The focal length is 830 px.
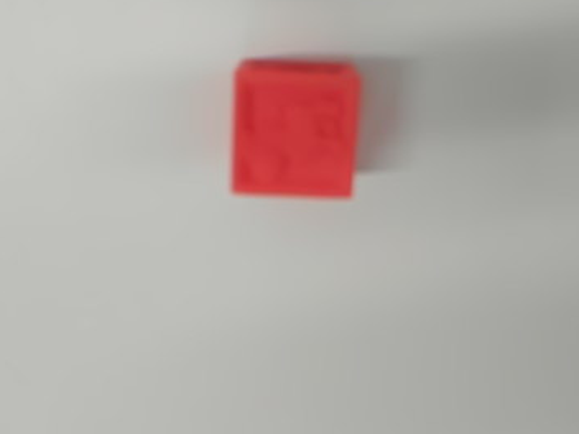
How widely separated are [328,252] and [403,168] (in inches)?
2.29

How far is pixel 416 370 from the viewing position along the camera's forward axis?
0.448m

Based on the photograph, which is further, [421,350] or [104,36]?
[421,350]

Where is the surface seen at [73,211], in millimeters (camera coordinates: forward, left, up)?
(426, 110, 3)

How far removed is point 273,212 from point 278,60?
0.252 feet

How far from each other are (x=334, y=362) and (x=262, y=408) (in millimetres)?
48

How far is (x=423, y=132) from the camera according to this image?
413mm

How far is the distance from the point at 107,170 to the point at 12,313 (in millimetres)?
95

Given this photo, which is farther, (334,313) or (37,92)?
(334,313)

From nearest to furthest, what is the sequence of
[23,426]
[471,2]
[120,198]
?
1. [471,2]
2. [120,198]
3. [23,426]

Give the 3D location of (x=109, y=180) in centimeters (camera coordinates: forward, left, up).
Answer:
(42.1, 9.1, 1.9)

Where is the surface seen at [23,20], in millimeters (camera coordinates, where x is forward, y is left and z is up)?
(401, 126, 93)

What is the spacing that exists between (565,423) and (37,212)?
0.998ft

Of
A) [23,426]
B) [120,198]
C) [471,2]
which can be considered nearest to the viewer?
[471,2]

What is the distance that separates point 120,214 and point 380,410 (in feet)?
0.576

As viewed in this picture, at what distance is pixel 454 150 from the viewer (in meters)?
0.415

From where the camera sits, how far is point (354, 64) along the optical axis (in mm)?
405

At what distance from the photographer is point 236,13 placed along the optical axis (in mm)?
399

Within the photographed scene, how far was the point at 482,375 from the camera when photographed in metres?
0.448

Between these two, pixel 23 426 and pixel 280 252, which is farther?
pixel 23 426

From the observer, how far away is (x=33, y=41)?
404 mm

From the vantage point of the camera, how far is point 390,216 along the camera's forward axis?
0.425 metres

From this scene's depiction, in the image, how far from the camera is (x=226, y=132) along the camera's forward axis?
0.414 m
